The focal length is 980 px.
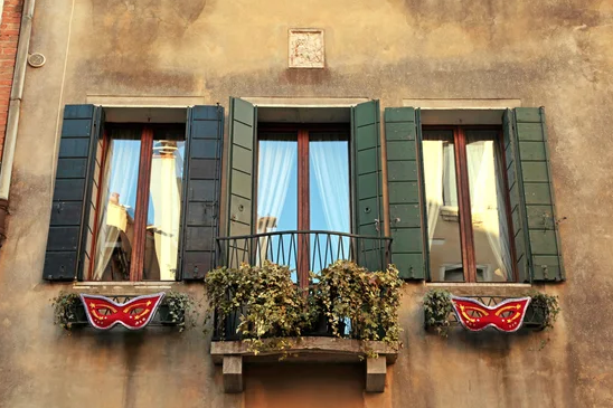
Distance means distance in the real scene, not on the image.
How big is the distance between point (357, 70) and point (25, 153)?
3737 millimetres

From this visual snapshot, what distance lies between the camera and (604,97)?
10796 mm

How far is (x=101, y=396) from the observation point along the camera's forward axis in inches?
368

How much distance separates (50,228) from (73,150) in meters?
0.92

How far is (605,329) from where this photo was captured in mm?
9678

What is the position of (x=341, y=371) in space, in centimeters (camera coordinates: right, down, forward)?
(34, 161, 942)

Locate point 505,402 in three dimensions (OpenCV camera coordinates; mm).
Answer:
(1890, 1895, 9348)

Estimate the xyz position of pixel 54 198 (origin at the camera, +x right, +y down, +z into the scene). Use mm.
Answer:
(-2618, -58, 10146)

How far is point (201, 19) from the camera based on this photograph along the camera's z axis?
11203mm

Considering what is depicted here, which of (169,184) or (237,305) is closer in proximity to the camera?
(237,305)

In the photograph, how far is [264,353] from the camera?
8.97 metres

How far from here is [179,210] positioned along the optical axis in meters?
10.5

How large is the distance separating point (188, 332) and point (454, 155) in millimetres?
3613

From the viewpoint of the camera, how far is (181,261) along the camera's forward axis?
9.91 m

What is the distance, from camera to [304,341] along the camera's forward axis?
29.3ft

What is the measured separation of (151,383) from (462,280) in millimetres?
3361

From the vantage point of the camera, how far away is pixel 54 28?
1114 centimetres

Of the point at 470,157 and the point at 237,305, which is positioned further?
the point at 470,157

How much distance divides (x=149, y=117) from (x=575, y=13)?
5003 millimetres

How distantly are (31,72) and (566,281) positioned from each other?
619cm
